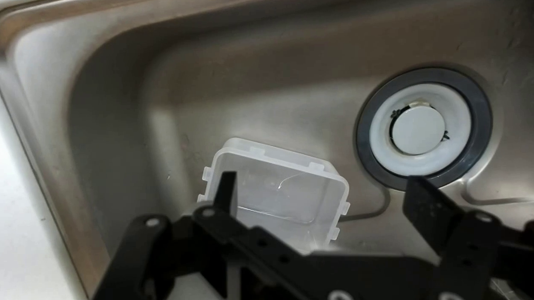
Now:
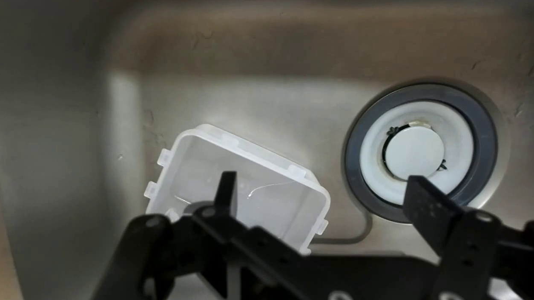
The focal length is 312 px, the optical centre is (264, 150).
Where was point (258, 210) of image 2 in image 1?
[288, 198]
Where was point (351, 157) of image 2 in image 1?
[361, 143]
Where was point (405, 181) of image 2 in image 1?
[413, 155]
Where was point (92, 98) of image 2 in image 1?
[139, 134]
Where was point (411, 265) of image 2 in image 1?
on the gripper
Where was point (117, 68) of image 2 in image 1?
[154, 106]
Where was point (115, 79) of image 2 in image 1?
[153, 115]
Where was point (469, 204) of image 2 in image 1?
[475, 167]
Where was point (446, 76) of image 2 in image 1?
[434, 61]
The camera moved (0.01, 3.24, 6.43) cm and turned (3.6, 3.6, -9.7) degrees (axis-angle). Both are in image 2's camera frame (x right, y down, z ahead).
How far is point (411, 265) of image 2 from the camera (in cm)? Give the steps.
Match in image 1: it moves with the camera, so can't triangulate
Depth by eye ~ 9.2 cm
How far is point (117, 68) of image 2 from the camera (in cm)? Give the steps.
Match in image 1: (154, 106)
Lens distortion: small
Corrected for the turn = (154, 106) rotated by (-3.6, -3.6, 9.7) degrees = (140, 105)
Parallax in y = 105 - 68 = 37 px
Pixels from centre = 105 - 150 = -45 px
Depth = (focal length * move down - pixels from centre * move ahead) / parallax = (312 * 3.24 - (-45) * 6.43) / 37 = (1010.88 - (-289.35)) / 37 = 1300.23 / 37 = 35.1 cm
